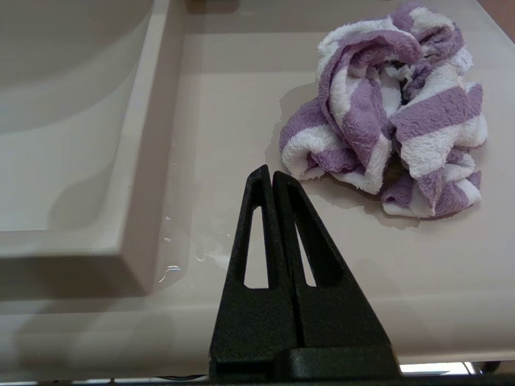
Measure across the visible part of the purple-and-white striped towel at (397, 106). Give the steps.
Physical size ≈ 13.4 cm
Edge pixels: (316, 76), (486, 139)
Apparent size = √((486 - 316)² + (139 - 76)²) = 181 px
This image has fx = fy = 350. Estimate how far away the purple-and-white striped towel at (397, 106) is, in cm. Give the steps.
Distance = focal length · physical size / apparent size = 350 · 13.4 / 181 = 25.9 cm
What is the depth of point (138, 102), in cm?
25.0
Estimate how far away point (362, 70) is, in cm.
23.4
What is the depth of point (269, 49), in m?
0.366
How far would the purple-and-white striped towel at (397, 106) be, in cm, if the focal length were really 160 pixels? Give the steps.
Distance = focal length · physical size / apparent size = 160 · 13.4 / 181 = 11.8 cm
